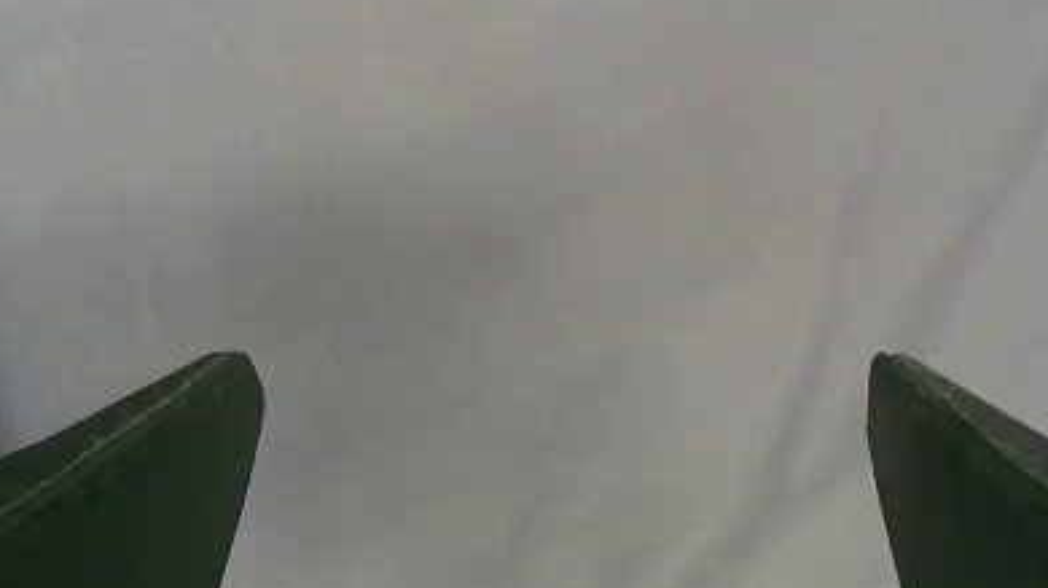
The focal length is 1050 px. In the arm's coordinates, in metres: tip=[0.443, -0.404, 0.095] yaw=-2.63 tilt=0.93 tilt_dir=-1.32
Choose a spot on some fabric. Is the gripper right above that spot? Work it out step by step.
Fabric: pixel (560, 4)
Going straight down, the gripper lands at: (448, 331)
Error right in the picture: about 0.025 m
Error up in the picture: about 0.072 m
Picture right, in the arm's axes = (cos(yaw), sin(yaw)) = (cos(-2.63), sin(-2.63)) = (-0.872, -0.490)
Picture up, in the arm's axes = (-sin(yaw), cos(yaw)) = (0.490, -0.872)
Move = error right * picture right + error up * picture up = 0.025 * (-0.872, -0.490) + 0.072 * (0.490, -0.872) = (0.013, -0.075) m
Goal = tip + move = (0.443, -0.404) + (0.013, -0.075) = (0.456, -0.479) m
Length of the move = sqrt(0.013^2 + (-0.075)^2) = 0.076 m
Lined up (within 0.02 m)? 0.076 >= 0.02, so no
